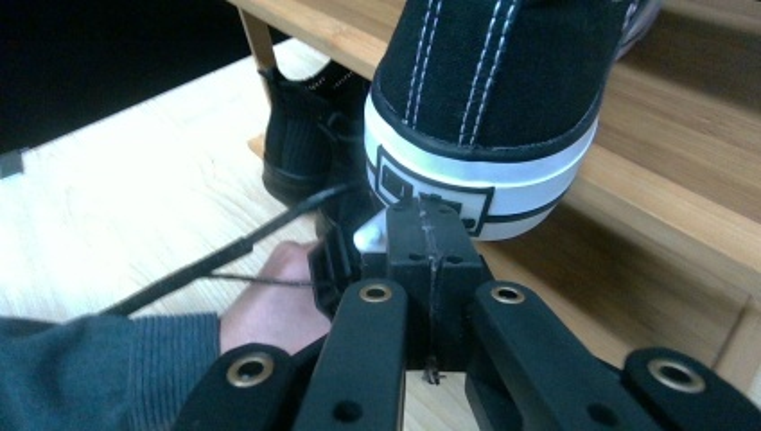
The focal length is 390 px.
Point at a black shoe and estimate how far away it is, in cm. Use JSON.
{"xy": [485, 99], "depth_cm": 12.2}
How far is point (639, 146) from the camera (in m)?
0.152
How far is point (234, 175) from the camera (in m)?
0.415
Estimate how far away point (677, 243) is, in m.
0.125
